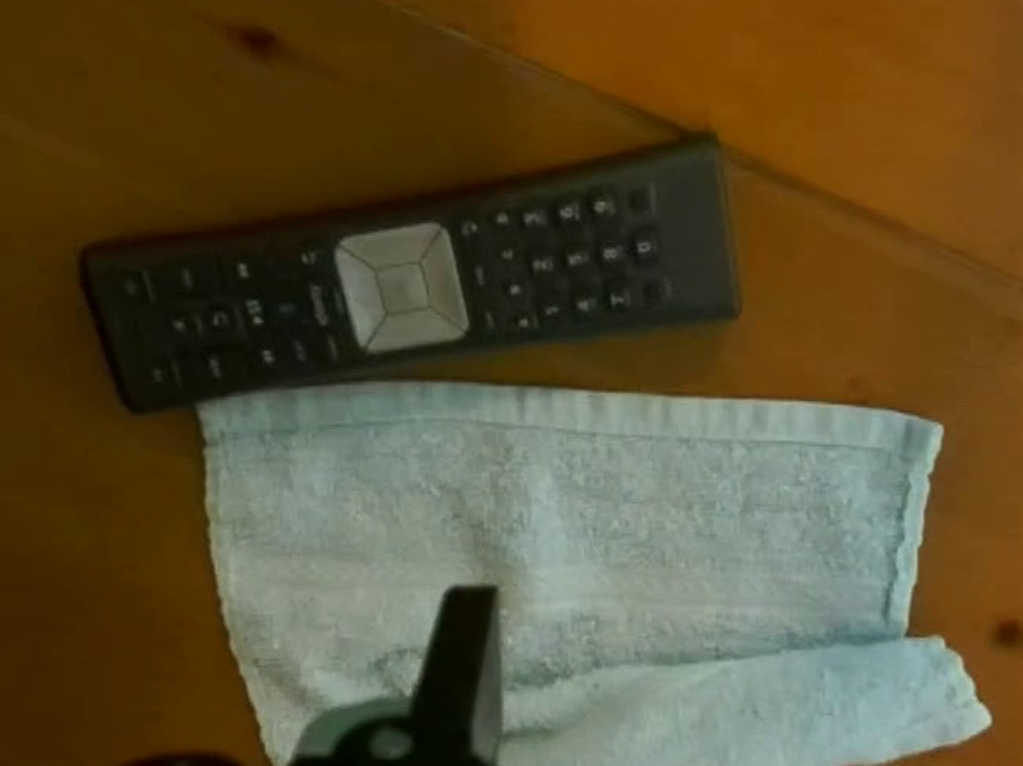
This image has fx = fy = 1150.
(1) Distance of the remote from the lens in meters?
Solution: 0.325 m.
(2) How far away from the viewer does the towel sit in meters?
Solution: 0.383 m.
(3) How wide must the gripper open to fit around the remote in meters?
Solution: 0.046 m.
